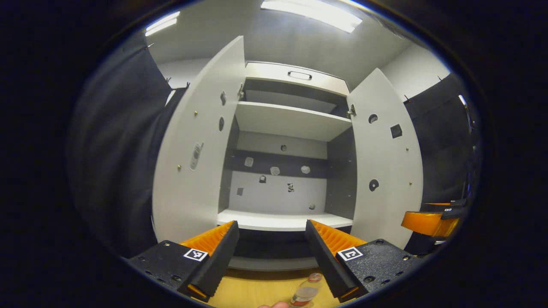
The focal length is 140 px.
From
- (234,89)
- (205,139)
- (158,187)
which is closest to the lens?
(158,187)

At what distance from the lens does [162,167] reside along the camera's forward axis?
12.4 cm

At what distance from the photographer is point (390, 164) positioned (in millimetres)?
285

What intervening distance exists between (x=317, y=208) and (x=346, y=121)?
1.697ft

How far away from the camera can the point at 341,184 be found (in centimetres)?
54.8

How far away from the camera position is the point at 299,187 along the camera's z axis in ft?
2.213

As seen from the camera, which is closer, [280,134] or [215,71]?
[215,71]

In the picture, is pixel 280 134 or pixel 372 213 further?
pixel 280 134

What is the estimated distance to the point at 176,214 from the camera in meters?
0.144

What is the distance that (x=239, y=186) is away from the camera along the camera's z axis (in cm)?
64.0

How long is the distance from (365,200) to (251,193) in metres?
0.503

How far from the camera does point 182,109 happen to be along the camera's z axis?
0.149 meters

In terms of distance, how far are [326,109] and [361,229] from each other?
2.195 ft

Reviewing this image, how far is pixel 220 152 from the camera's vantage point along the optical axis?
0.354 metres

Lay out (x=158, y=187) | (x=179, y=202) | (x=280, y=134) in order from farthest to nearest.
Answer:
(x=280, y=134)
(x=179, y=202)
(x=158, y=187)

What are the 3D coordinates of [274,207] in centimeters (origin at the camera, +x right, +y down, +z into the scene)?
(0.8, 29.4, 64.1)

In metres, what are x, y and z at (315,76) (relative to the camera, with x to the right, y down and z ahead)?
(0.204, -0.437, 0.533)

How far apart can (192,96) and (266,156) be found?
1.786 ft

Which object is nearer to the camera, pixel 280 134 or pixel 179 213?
pixel 179 213

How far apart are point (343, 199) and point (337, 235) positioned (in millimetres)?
500

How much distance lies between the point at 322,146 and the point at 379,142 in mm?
407

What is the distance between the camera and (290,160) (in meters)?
0.699

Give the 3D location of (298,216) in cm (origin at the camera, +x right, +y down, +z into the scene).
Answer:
(11.4, 30.8, 55.5)
